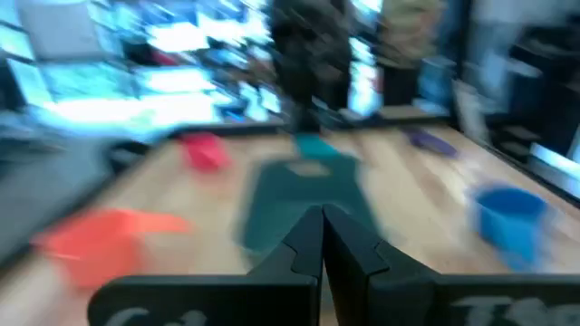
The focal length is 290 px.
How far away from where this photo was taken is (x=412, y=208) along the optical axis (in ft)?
1.398

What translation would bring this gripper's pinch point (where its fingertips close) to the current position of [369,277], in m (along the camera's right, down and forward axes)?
(0.005, 0.003, -0.052)

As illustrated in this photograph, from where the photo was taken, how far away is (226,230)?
0.385 metres

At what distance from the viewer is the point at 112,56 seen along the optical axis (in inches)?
105.42

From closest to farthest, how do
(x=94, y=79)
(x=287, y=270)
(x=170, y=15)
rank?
(x=287, y=270), (x=170, y=15), (x=94, y=79)

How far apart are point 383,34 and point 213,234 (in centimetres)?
62.5

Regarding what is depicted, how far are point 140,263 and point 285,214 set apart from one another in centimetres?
19.2

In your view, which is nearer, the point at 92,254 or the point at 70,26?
the point at 92,254

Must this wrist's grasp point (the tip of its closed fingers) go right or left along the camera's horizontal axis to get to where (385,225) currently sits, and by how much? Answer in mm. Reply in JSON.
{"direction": "right", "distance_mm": 114}

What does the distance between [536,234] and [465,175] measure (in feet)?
0.700

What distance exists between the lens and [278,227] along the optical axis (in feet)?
1.288

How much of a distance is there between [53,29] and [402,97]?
328.1cm

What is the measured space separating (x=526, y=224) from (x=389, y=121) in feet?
1.675

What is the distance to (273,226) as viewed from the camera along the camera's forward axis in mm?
396

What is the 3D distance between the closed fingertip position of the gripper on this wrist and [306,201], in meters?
0.345

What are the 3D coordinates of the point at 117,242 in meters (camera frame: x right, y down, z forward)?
(-0.194, 0.085, 0.322)

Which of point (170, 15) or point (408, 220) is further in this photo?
point (170, 15)

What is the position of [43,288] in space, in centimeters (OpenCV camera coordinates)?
(-25.5, 12.7, 29.8)

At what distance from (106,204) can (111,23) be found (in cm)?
280.1

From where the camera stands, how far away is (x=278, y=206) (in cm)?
44.1

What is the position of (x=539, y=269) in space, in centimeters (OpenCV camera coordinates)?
(26.5, 11.2, 31.1)

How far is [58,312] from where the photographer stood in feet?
0.891

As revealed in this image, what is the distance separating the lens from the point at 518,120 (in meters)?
0.755

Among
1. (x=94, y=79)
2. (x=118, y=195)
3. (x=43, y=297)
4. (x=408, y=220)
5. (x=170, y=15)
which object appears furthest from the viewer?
(x=94, y=79)

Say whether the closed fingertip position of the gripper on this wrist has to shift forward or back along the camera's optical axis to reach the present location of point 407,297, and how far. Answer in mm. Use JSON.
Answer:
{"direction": "back", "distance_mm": 67}

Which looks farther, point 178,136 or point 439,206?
point 178,136

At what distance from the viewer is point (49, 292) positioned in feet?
0.963
